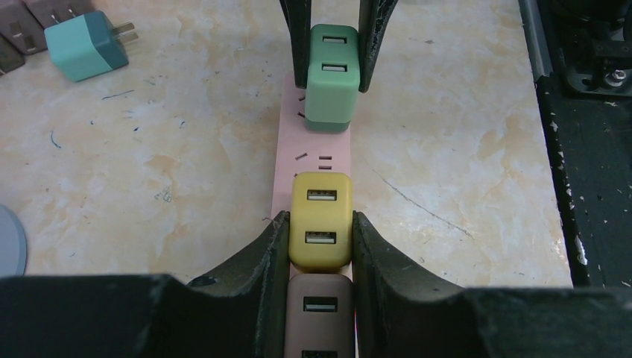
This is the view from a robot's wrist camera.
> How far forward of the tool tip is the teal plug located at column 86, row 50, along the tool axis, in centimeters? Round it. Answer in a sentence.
Along where the gripper points, the separation between its tips and the teal plug located at column 86, row 50 is 14cm.
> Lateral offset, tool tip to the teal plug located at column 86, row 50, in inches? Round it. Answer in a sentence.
The off-center distance of the teal plug located at column 86, row 50 from the gripper centerline is 7in left.
